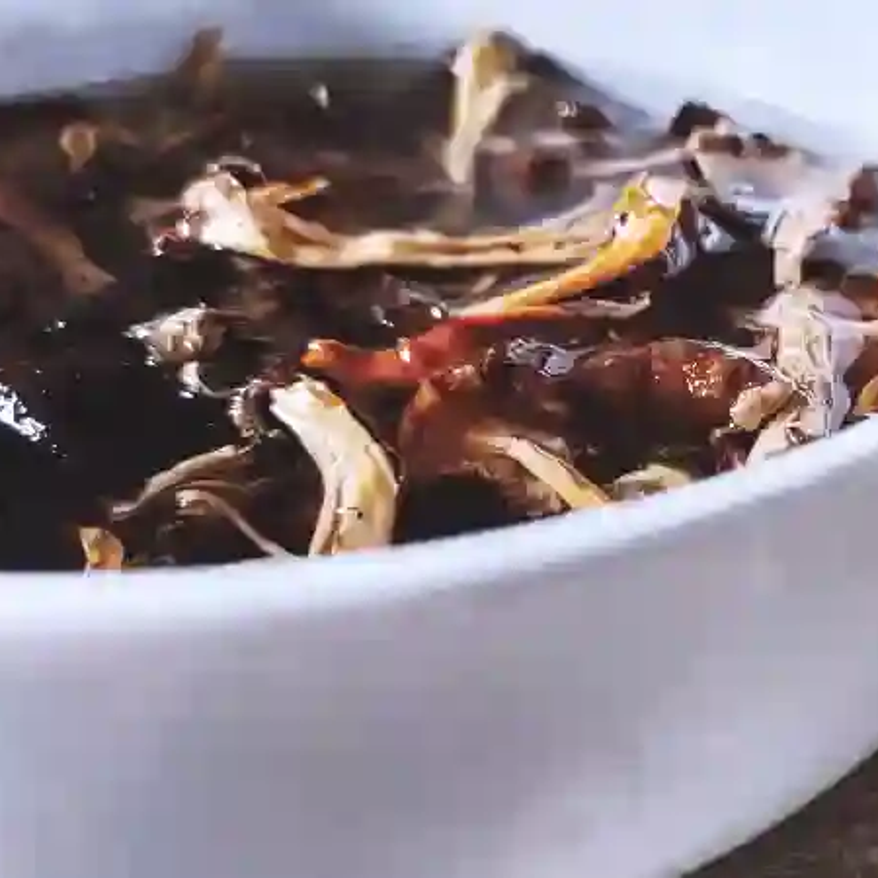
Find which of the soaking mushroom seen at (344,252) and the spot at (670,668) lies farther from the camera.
the soaking mushroom seen at (344,252)
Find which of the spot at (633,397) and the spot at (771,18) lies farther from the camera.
the spot at (771,18)
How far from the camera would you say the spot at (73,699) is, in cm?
23.8 cm
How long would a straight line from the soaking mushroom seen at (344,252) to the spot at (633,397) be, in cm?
4.3 cm
